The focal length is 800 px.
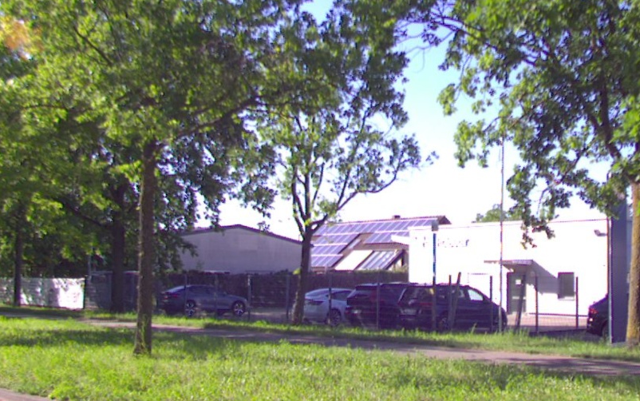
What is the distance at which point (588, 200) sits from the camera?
20.7m

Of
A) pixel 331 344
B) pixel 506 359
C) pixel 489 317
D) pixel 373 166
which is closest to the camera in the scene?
pixel 506 359

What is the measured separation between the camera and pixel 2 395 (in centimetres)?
1085

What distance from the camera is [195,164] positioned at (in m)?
33.6

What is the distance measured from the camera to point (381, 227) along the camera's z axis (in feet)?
226

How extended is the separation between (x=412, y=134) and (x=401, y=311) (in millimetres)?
5612

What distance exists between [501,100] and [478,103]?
0.60m

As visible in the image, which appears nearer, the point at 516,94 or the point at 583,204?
the point at 516,94

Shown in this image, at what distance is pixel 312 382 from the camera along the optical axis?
1039cm

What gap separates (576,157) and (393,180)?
649 centimetres

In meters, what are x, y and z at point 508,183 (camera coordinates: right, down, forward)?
(5.13, -0.46, 21.30)

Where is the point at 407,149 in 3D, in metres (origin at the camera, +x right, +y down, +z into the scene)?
(2.65, -1.47, 23.78)

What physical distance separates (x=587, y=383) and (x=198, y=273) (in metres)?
38.8

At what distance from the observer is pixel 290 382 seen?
1049cm

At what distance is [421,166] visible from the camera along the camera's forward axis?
2392 centimetres

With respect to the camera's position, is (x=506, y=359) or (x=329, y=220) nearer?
(x=506, y=359)

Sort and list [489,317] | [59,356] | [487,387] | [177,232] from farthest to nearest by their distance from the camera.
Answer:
[177,232] → [489,317] → [59,356] → [487,387]

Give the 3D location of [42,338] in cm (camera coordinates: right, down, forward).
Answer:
(-659, 324, 1961)

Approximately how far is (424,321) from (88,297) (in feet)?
80.0

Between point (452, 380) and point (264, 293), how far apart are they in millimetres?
39863

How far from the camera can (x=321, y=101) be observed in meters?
15.8

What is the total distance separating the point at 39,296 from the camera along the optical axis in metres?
48.4

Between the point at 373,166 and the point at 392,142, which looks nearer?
the point at 373,166
